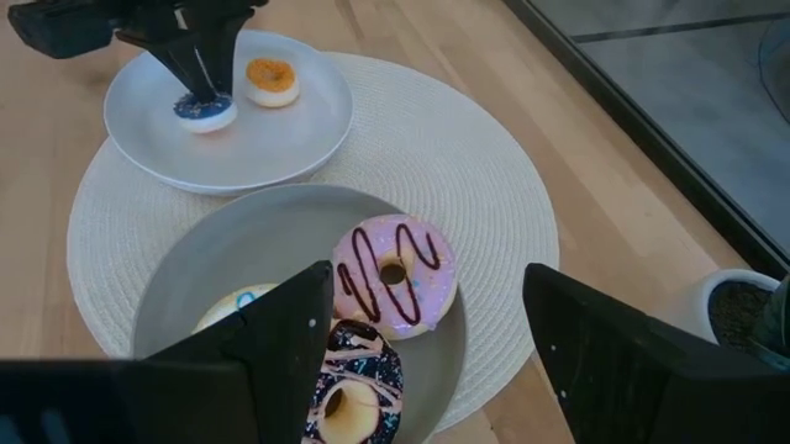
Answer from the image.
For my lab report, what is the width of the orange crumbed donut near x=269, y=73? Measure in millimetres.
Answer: 43 millimetres
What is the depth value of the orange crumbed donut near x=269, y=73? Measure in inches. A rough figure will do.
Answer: 14 inches
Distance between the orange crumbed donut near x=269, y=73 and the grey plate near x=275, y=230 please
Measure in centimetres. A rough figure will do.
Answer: 16 centimetres
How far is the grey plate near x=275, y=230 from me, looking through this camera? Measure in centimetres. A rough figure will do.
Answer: 28 centimetres
